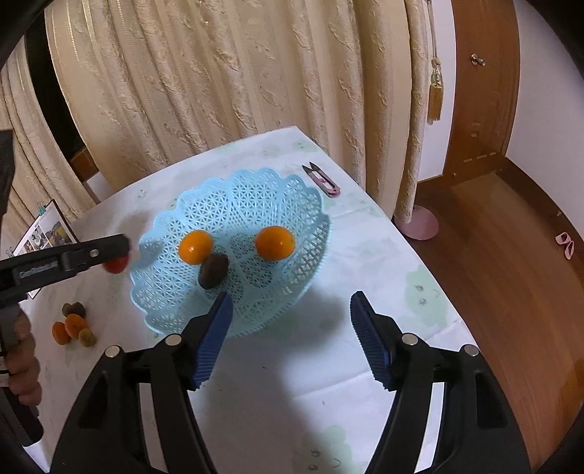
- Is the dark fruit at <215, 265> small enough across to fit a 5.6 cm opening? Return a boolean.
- true
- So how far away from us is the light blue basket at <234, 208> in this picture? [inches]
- 11.3 in
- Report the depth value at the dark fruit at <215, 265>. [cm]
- 21.5 cm
